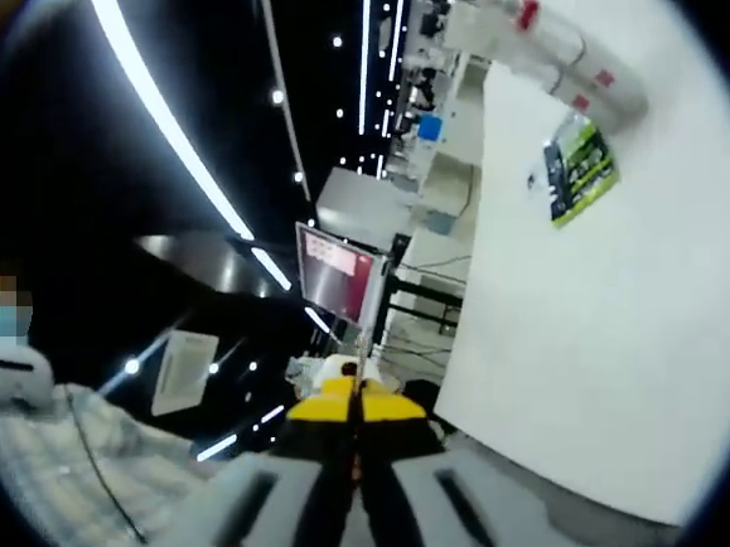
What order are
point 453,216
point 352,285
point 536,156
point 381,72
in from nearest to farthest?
1. point 536,156
2. point 352,285
3. point 453,216
4. point 381,72

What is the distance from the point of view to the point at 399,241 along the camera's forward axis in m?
4.440

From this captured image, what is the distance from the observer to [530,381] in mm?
214

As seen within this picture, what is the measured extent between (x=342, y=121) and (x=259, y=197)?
2.509 meters

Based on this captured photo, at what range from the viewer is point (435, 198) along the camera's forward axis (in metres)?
3.481

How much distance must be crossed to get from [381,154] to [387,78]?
1.826m

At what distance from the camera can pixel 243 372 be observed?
13.079ft

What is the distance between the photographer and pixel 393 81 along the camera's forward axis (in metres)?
4.629

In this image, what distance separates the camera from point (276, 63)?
2.089 metres

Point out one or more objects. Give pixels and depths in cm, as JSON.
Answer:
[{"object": "red-framed screen", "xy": [337, 272], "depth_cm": 72.4}]

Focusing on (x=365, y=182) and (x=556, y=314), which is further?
(x=365, y=182)

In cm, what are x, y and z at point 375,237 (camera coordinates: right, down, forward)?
(18.1, -64.1, 468.6)

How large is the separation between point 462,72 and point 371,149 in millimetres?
3695

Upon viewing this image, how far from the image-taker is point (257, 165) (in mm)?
2952

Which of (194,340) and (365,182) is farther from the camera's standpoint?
(365,182)

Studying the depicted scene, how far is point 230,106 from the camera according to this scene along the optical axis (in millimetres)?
2053

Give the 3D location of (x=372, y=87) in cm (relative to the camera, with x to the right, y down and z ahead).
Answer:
(20.0, -416.2, 485.6)

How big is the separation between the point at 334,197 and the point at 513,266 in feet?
14.949
